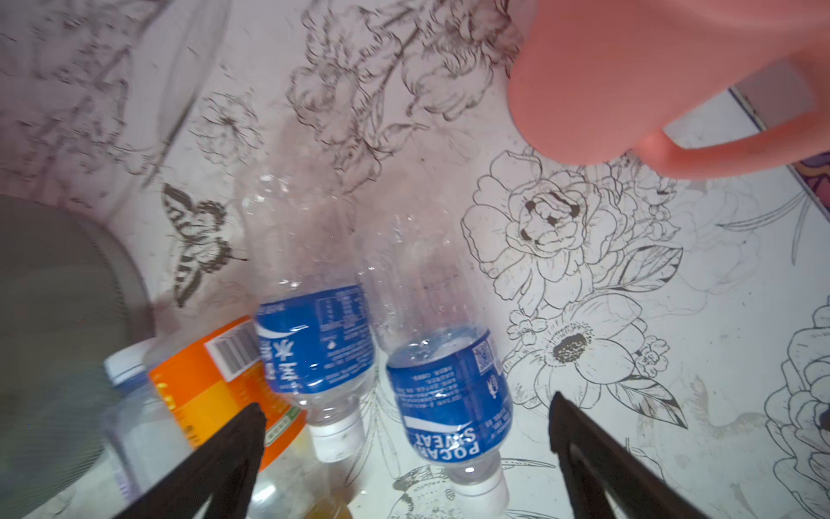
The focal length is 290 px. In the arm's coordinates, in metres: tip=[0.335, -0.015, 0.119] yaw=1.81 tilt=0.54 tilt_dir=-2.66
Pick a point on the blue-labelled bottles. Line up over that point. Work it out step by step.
Blue-labelled bottles: pixel (449, 395)
Where the gripper would land: (423, 370)
Error right in the image ≈ 0.013 m
Error up in the image ≈ -0.011 m
Image right, in the arm's axes = (cos(yaw), sin(yaw)) = (cos(1.81), sin(1.81)) = (-0.237, 0.972)
Image up, in the arm's axes = (-sin(yaw), cos(yaw)) = (-0.972, -0.237)
Move = error right × image right + error up × image up = 0.013 × (-0.237, 0.972) + (-0.011) × (-0.972, -0.237) = (0.008, 0.015) m
Target = tip + move = (0.335, -0.015) + (0.008, 0.015) = (0.343, 0.000) m
Length of the move = √(0.008² + 0.015²) = 0.017 m
Lined up already (within 0.02 m)? 0.017 < 0.02, so yes
